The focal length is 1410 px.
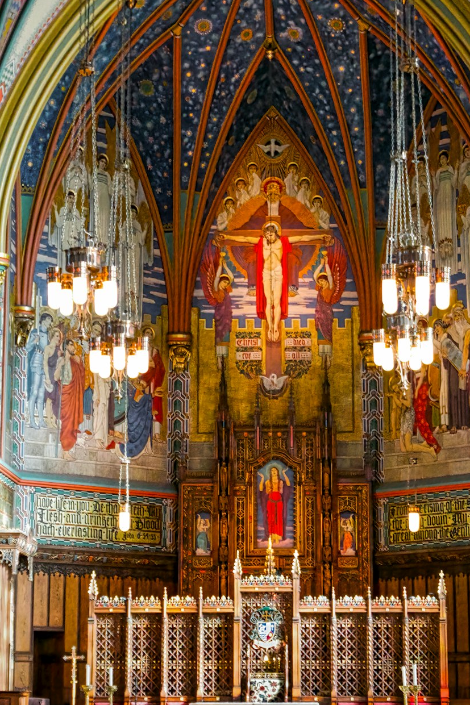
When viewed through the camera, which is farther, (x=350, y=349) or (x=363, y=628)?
(x=350, y=349)

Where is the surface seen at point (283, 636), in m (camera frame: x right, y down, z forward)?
(0.81, 4.78, 23.73)

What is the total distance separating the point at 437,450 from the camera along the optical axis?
28866 mm

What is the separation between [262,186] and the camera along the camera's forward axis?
31.2 meters

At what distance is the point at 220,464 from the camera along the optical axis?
2949 cm

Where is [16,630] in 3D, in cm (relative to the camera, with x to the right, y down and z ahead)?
(-415, 526, 2672)

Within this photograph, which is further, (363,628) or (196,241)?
(196,241)

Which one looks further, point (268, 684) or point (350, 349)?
point (350, 349)

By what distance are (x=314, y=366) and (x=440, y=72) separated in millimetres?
6953

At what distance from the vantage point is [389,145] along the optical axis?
99.6 ft

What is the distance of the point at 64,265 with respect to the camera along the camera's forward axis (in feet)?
97.5

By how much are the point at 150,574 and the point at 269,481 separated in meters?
3.11

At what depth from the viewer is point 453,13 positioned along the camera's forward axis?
79.4 ft

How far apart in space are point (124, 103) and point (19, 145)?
675cm

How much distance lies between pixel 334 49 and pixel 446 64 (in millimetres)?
3171

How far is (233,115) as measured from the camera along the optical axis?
101 ft

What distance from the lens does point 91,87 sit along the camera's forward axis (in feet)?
90.5

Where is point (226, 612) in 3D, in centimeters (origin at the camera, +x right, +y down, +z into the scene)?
(-14, 440, 2387)

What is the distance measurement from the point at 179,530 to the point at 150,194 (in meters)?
7.36

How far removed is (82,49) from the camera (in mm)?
25630

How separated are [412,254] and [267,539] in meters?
12.4
